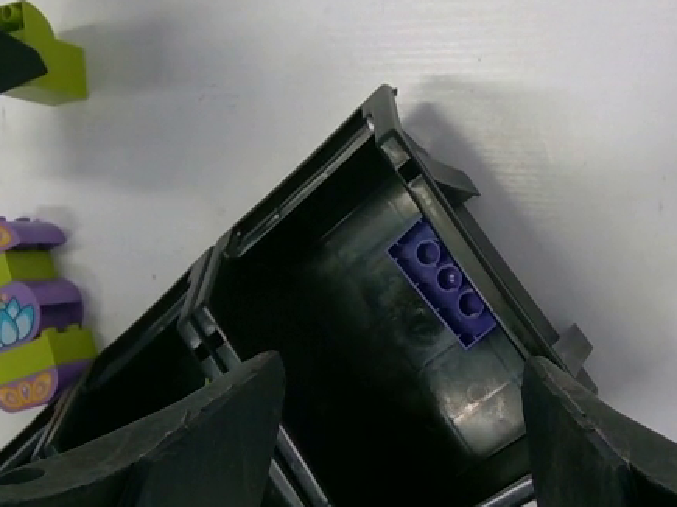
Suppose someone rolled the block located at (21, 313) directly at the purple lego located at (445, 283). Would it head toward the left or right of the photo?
Right
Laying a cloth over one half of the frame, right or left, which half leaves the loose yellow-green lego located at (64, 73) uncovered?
Right
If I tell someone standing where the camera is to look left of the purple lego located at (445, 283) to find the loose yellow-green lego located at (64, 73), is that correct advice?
Yes
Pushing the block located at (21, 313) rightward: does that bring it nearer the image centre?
Yes
